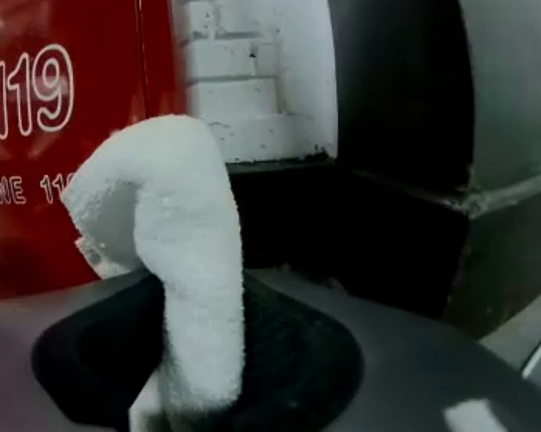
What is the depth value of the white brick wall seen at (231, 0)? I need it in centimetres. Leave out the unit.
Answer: 24.9
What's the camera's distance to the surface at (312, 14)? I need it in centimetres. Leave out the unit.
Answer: 27.7
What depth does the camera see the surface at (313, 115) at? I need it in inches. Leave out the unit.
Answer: 13.2
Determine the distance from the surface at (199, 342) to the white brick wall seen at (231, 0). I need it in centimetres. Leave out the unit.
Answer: 39.7
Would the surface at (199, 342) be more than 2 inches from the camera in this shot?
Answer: Yes
